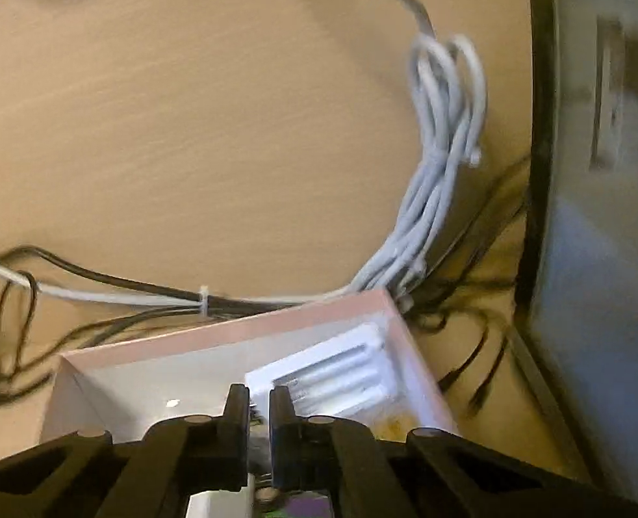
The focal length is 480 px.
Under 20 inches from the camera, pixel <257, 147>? Yes
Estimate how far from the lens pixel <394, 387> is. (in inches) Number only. 10.4
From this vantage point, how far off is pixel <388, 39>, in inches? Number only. 10.6
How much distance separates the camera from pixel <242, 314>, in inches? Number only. 13.7
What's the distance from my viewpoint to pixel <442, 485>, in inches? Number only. 2.8
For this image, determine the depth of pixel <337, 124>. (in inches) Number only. 11.7
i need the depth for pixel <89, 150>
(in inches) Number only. 11.2
